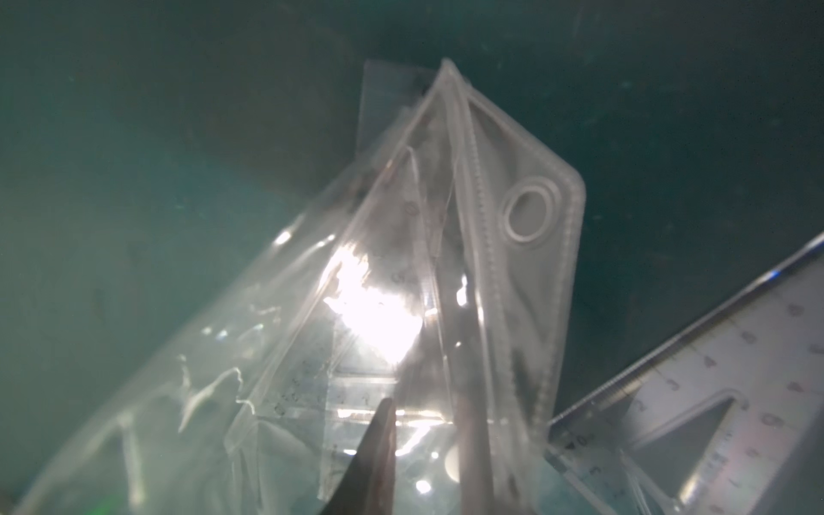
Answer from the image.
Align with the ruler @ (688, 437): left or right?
right
